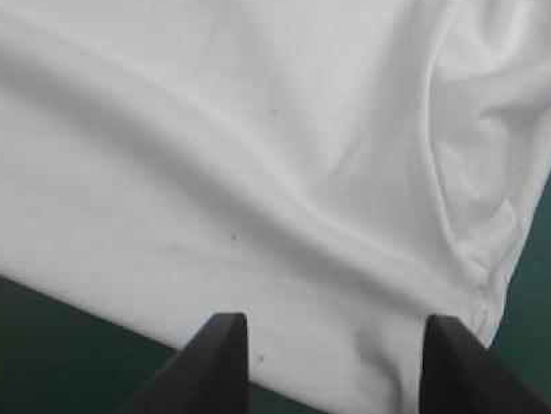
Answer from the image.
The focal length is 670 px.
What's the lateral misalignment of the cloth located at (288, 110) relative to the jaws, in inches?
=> 0.7 left
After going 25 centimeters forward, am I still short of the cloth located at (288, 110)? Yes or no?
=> No.
